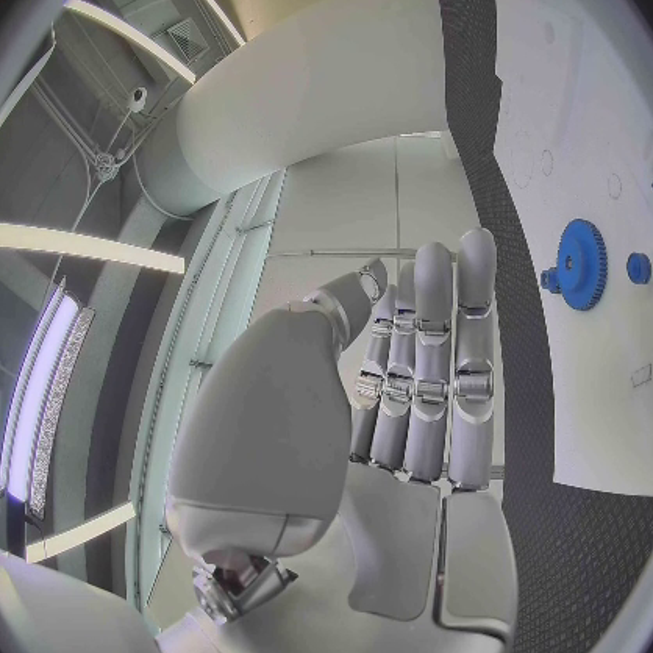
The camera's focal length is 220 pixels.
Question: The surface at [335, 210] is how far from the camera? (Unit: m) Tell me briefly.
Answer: I'd say 1.27 m.

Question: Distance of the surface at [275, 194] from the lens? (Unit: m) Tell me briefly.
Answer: Looks like 1.64 m.

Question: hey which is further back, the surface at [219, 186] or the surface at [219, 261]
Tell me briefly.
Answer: The surface at [219, 261] is further away.

